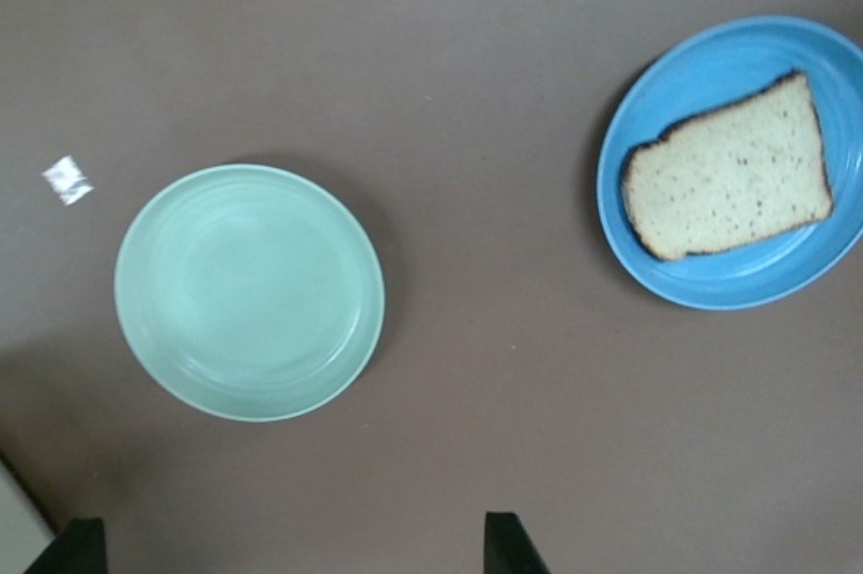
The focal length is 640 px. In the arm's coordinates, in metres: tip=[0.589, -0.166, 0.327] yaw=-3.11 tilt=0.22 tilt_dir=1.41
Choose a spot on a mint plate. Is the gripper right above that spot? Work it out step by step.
Mint plate: pixel (249, 292)
Spot straight below the gripper: (344, 242)
Offset right in the image ≈ -0.072 m
Offset up in the image ≈ -0.040 m
Image right, in the arm's axes = (cos(yaw), sin(yaw)) = (cos(-3.11), sin(-3.11)) = (-1.000, -0.032)
Image up, in the arm's axes = (-sin(yaw), cos(yaw)) = (0.032, -1.000)
Move = offset right · image right + offset up · image up = -0.072 · (-1.000, -0.032) + (-0.040) · (0.032, -1.000) = (0.071, 0.042) m
New position = tip + move = (0.589, -0.166) + (0.071, 0.042) = (0.660, -0.124) m
Length of the move = √(0.071² + 0.042²) = 0.082 m
Lined up (within 0.02 m)? 0.082 ≥ 0.02, so no
